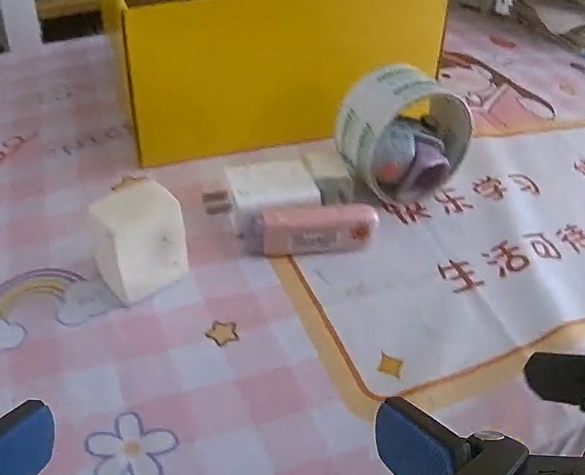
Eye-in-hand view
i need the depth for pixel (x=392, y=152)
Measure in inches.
Roughly 13.1 inches.

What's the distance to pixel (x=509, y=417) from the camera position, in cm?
Pixel (x=509, y=417) sits about 24.0 centimetres away.

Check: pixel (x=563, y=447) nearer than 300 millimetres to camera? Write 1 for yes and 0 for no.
1

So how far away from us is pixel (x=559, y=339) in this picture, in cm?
Its depth is about 27.8 centimetres.

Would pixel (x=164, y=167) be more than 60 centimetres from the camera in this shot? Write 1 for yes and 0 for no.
0

